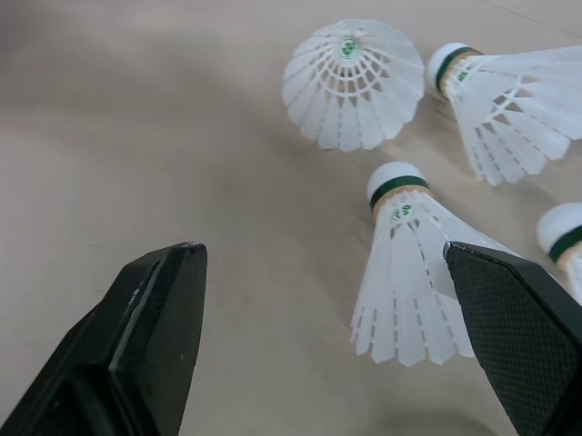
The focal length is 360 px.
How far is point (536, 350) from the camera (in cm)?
6.3
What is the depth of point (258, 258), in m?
0.148
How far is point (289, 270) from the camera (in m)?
0.146
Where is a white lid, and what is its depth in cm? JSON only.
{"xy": [393, 170], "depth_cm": 14.4}
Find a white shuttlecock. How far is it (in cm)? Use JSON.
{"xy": [355, 82], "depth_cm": 17.9}
